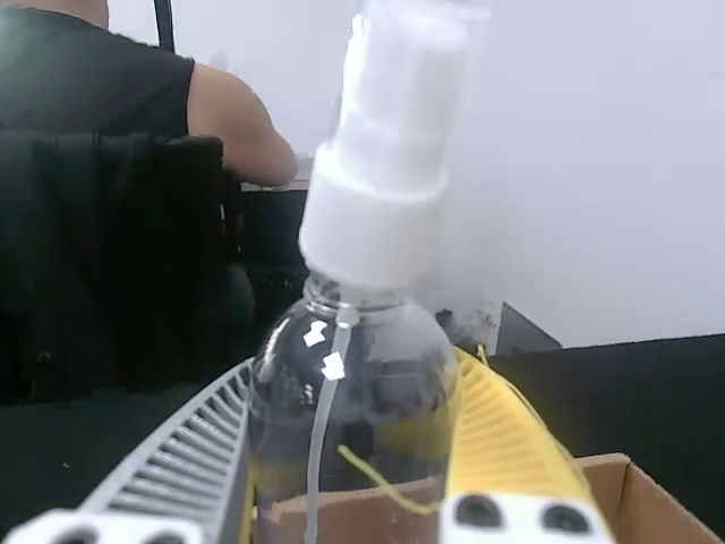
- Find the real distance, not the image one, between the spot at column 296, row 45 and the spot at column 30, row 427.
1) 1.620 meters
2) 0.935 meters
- 1) 1.620 meters
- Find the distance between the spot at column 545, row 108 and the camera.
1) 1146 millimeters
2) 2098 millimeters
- 1) 1146 millimeters
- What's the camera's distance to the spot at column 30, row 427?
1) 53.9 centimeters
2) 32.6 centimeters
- 2) 32.6 centimeters
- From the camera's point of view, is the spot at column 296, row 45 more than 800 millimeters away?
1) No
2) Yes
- 2) Yes
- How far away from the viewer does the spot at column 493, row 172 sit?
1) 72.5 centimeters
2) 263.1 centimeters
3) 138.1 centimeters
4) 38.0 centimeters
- 3) 138.1 centimeters
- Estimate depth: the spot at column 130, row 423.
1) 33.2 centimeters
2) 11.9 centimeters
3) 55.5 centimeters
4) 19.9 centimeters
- 1) 33.2 centimeters
